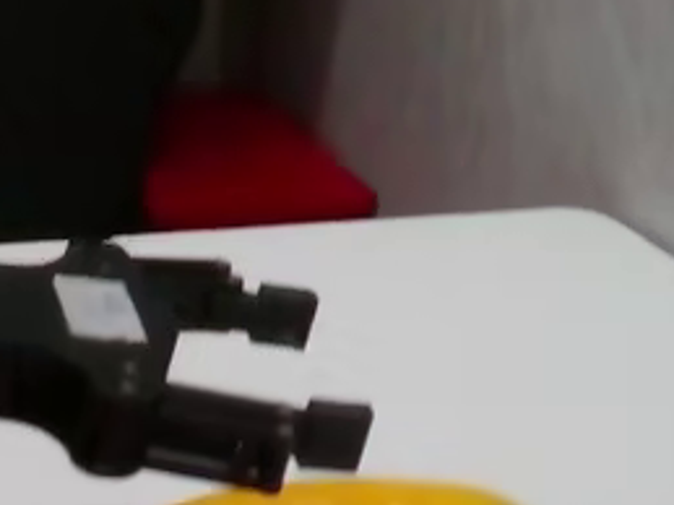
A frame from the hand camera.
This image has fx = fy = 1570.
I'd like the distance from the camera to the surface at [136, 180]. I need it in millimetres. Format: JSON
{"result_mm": 1410}
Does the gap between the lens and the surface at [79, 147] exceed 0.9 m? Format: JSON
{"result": true}
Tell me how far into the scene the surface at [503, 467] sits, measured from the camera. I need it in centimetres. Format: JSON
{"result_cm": 68.4}
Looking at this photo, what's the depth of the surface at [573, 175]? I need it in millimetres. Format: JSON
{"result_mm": 1045}
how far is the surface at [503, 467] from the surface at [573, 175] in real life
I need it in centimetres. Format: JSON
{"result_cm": 39.8}
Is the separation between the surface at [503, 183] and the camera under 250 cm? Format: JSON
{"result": true}
